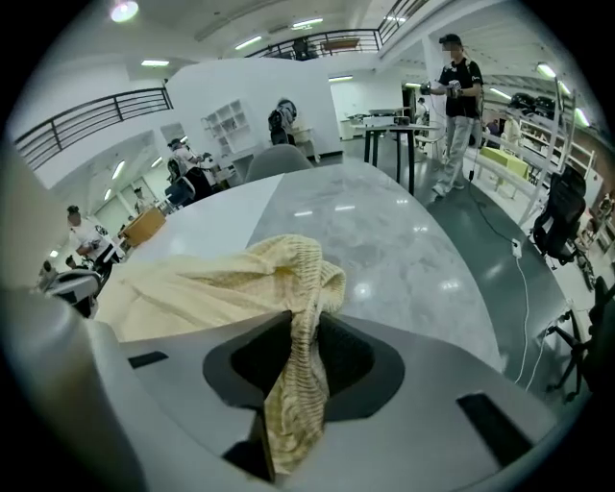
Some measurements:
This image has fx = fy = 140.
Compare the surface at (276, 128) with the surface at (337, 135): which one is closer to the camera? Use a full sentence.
Measured from the camera, the closer of the surface at (276, 128) and the surface at (337, 135) is the surface at (276, 128).
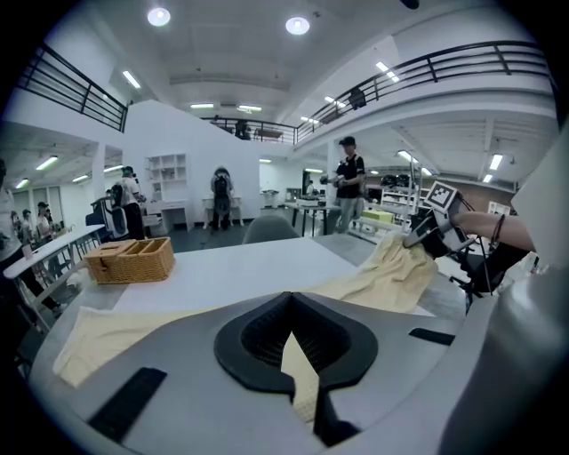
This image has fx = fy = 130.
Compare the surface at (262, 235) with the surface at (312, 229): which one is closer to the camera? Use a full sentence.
Measured from the camera, the closer of the surface at (262, 235) and the surface at (312, 229) is the surface at (262, 235).
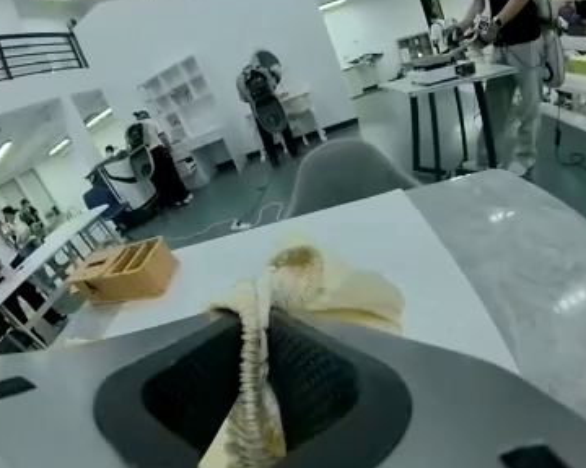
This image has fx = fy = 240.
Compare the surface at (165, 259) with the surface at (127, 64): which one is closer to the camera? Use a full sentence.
Measured from the camera, the closer of the surface at (165, 259) and the surface at (127, 64) is the surface at (165, 259).
